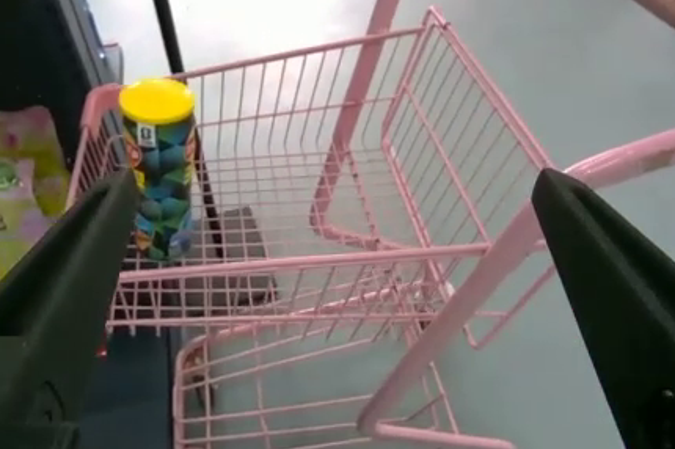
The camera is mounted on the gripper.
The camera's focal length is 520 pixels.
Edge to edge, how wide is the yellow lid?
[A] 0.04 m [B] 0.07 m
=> B
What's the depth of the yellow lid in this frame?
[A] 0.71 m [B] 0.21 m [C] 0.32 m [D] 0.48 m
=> D
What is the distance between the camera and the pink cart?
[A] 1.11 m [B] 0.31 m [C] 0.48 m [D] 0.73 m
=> A
